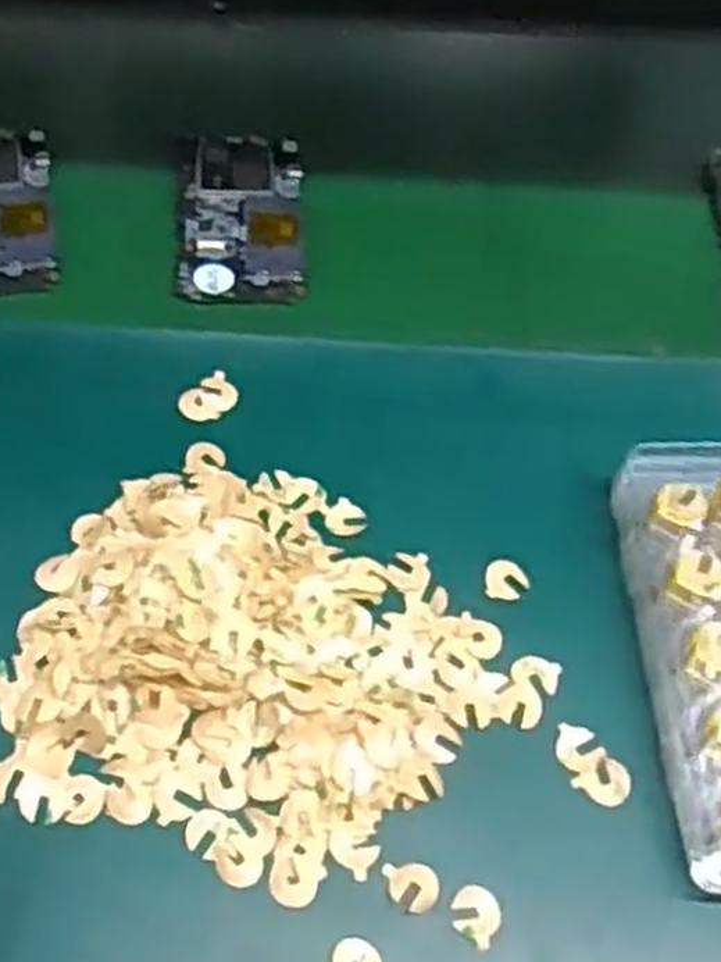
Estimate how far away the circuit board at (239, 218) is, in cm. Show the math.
Opposite edges: (239, 135), (239, 301)
Actual size ~ 8.7 cm
Size in the image = 301 - 135 = 166 px
Focal length ~ 1080 px
Distance = focal length * actual size / size in the image = 1080 * 8.7 / 166 = 56.6 cm
